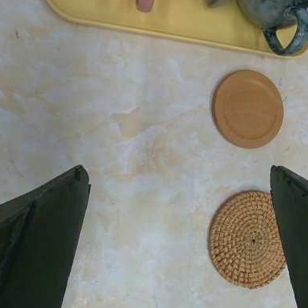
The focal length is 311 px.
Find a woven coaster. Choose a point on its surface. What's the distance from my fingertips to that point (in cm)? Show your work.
Where the fingertips would meet: at (179, 174), depth ~ 14.9 cm
Woven coaster: at (247, 238), depth ~ 34.4 cm
Forward = object depth - fingertip depth = 34.4 - 14.9 = 19.5 cm
Right of the fingertips ~ 7.6 cm
Down from the fingertips ~ 9.6 cm
Total distance = sqrt(forward**2 + right**2 + down**2) = sqrt(19.5**2 + 7.6**2 + 9.6**2) = 23.0 cm
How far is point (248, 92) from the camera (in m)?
0.354
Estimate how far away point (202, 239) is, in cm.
33.3
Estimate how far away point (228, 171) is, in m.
0.347
